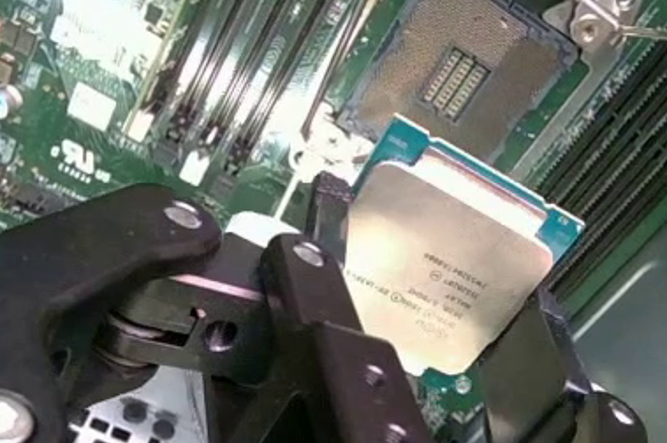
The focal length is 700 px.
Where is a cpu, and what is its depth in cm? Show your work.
Pixel: (453, 262)
Edges: (347, 207), (518, 309)
Apparent size = √((518 - 347)² + (309 - 207)²) = 199 px
Actual size ≈ 4.3 cm
Depth = focal length × actual size / apparent size = 700 × 4.3 / 199 = 15.1 cm
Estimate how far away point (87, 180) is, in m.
0.239
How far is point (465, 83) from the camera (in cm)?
21.4
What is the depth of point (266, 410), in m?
0.094
